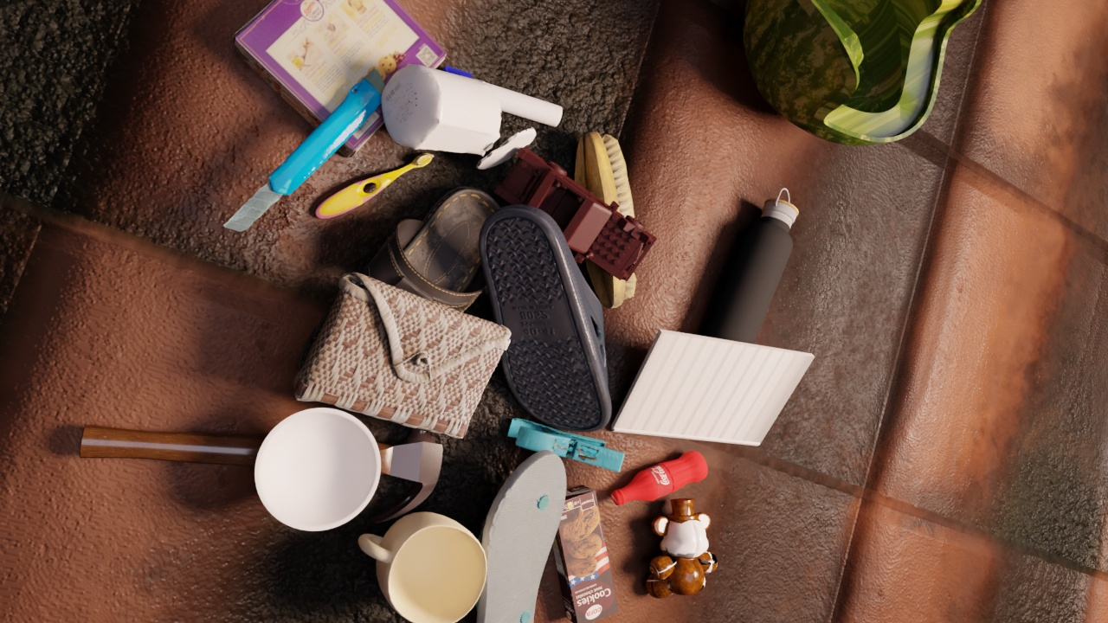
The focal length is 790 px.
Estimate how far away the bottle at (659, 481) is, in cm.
92.1
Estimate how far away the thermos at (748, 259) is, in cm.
95.9
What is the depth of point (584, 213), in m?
0.791
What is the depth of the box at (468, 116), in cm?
79.5
